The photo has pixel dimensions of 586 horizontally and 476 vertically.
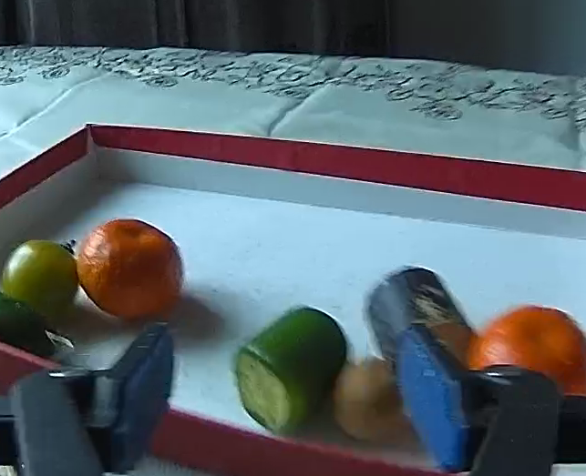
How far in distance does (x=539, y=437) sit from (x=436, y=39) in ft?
4.225

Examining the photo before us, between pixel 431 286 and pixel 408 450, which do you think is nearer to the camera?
pixel 408 450

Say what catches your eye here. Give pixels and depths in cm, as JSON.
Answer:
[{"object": "green round fruit", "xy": [40, 278], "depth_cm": 27.0}, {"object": "red tray", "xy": [295, 153], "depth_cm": 36.2}, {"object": "small brown fruit", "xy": [368, 399], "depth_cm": 21.3}]

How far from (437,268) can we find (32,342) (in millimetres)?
179

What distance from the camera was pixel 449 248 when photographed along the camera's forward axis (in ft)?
1.055

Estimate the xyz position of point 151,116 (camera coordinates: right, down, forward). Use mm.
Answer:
(-105, -89, 496)

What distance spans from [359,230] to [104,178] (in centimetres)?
16.4

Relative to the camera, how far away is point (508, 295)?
289 millimetres

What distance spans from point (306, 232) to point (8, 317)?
0.506 feet

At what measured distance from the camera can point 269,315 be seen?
0.287 meters

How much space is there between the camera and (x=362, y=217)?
350 millimetres

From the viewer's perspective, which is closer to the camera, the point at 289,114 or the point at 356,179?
the point at 356,179

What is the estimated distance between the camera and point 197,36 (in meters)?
1.016

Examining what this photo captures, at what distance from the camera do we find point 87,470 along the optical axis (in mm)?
72

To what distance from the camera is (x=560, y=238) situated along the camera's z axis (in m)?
0.321

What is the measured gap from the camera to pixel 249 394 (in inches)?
8.99

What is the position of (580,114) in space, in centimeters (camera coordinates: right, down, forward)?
(22.0, -9.1, 48.3)

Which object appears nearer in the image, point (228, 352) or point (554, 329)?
point (554, 329)
